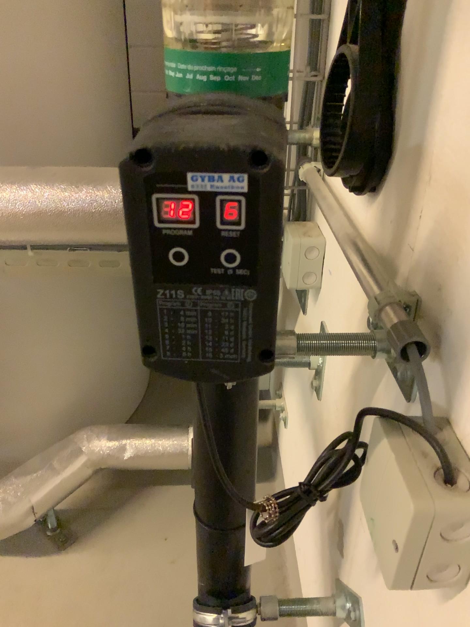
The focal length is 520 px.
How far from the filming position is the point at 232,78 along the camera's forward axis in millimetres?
322

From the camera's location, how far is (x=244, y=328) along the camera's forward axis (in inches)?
10.2

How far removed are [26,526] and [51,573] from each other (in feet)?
0.41

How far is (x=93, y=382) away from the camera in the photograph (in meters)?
1.34

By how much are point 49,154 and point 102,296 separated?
38 centimetres

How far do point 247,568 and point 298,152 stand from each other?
54 cm

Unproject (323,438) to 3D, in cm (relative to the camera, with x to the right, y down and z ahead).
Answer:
(13, 20, 79)

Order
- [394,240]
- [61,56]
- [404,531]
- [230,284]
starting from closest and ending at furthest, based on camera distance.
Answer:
[230,284] < [404,531] < [394,240] < [61,56]

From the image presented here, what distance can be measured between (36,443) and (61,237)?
2.31ft

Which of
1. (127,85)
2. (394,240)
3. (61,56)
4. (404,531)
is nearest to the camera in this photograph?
(404,531)

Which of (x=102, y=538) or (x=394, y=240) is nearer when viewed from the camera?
(x=394, y=240)

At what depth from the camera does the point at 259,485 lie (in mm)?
1340

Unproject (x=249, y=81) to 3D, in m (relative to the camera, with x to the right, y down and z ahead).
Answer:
(0.01, -0.14, 0.32)

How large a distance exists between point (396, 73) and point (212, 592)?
1.79 ft

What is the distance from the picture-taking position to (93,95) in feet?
3.60

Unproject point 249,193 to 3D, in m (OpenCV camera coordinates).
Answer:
(0.01, -0.05, 0.23)

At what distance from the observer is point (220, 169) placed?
0.22 meters

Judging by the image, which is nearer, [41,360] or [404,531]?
[404,531]

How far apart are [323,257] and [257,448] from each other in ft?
2.87

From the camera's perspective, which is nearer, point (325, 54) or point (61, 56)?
point (325, 54)

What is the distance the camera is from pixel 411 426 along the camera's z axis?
35 cm

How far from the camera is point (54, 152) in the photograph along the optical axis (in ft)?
3.39

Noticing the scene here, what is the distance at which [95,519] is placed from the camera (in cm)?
121
